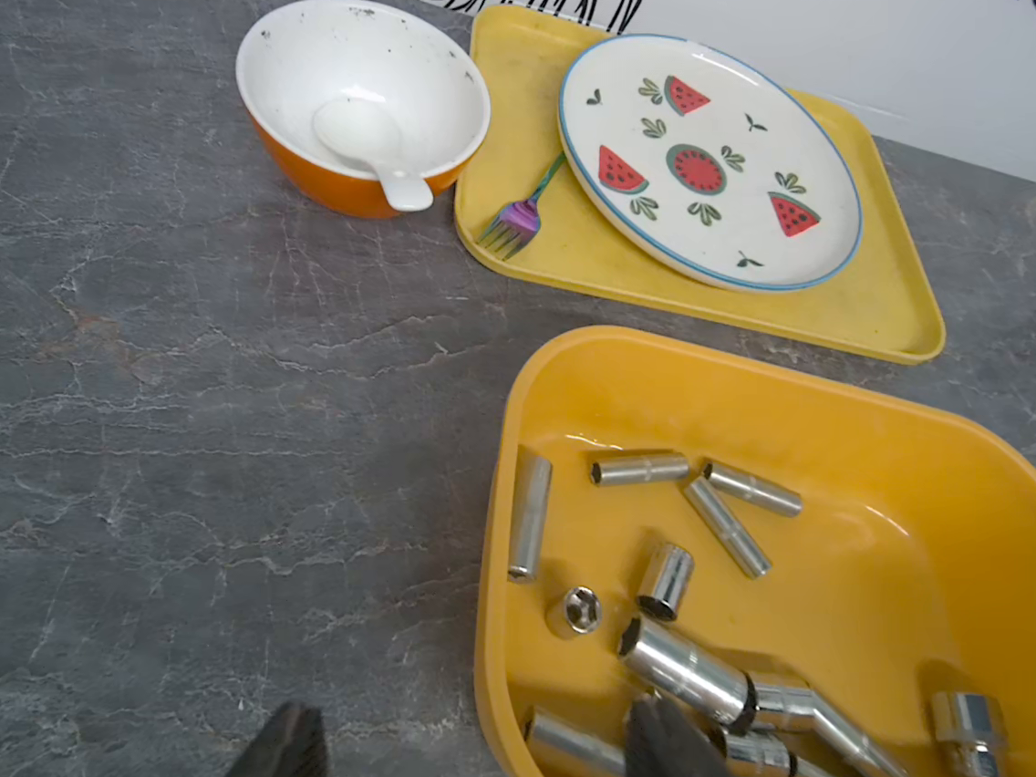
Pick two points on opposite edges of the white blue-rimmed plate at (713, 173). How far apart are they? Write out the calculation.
True span ≈ 20.4 cm
Opposite edges: (576, 60), (839, 270)
Span in pixels = √((839 - 576)² + (270 - 60)²) = 337 px
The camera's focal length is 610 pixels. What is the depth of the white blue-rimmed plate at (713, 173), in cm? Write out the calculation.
Depth = focal length × true span / span in pixels = 610 × 20.4 / 337 = 36.9 cm
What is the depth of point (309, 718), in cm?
8.8
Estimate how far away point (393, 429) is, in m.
0.270
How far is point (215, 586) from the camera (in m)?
0.224
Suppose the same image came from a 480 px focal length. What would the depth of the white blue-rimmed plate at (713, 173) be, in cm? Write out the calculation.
Depth = focal length × true span / span in pixels = 480 × 20.4 / 337 = 29.1 cm
